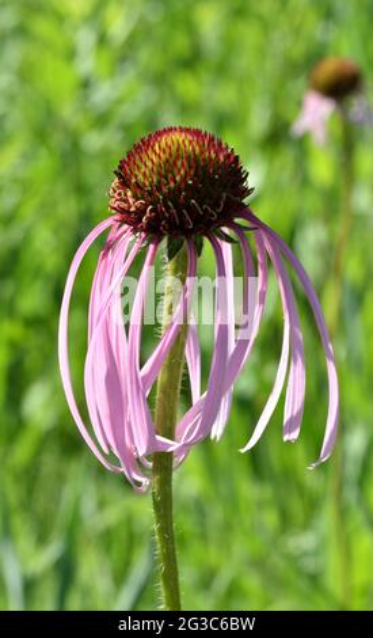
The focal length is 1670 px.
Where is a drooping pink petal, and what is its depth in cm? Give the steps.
Position in the image: (323, 335)
Endpoints: (250, 211), (328, 455)
Apparent span = √((328 − 250)² + (455 − 211)²) = 256 px
Physical span ≈ 5.3 cm
Distance = focal length × physical span / apparent span = 1670 × 5.3 / 256 = 34.6 cm
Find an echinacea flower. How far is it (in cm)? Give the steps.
Position in the image: (183, 213)
Endpoints: (175, 463), (191, 129)
Apparent span = √((191 − 175)² + (463 − 129)²) = 334 px
Physical span ≈ 7.4 cm
Distance = focal length × physical span / apparent span = 1670 × 7.4 / 334 = 37.0 cm
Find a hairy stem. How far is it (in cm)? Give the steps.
Position in the image: (168, 430)
Endpoints: (166, 610), (182, 249)
Apparent span = √((182 − 166)² + (610 − 249)²) = 361 px
Physical span ≈ 7.7 cm
Distance = focal length × physical span / apparent span = 1670 × 7.7 / 361 = 35.6 cm
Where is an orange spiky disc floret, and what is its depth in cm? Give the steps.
Position in the image: (179, 183)
Endpoints: (110, 192), (247, 174)
Apparent span = √((247 − 110)² + (192 − 174)²) = 138 px
Physical span ≈ 3.2 cm
Distance = focal length × physical span / apparent span = 1670 × 3.2 / 138 = 38.7 cm
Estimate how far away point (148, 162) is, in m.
0.384
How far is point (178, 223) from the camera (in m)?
0.367
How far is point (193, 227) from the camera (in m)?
0.367
